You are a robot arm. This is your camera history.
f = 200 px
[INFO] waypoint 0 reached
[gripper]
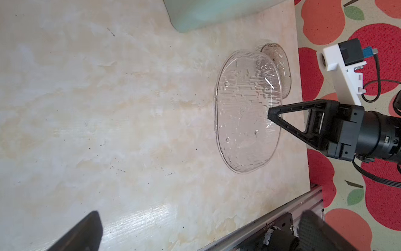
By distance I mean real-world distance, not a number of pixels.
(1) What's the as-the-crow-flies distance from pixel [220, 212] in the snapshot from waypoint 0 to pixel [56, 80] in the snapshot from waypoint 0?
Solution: About 351 mm.
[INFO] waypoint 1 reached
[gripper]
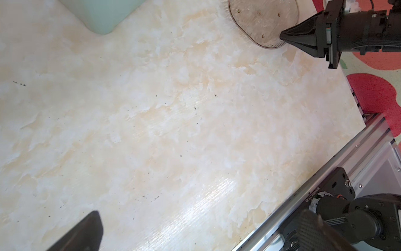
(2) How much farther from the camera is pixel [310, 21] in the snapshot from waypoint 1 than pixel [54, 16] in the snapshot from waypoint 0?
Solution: 94 mm.
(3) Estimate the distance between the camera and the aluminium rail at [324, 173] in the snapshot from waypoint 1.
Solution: About 434 mm.
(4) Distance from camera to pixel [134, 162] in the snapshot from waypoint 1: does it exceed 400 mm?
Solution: Nope.
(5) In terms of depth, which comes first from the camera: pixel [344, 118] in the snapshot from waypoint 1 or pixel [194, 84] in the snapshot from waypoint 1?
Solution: Pixel [194, 84] in the snapshot from waypoint 1.
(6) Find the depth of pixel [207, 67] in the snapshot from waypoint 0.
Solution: About 411 mm.
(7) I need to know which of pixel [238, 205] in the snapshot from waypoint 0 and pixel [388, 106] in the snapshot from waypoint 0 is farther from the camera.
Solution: Pixel [388, 106] in the snapshot from waypoint 0.
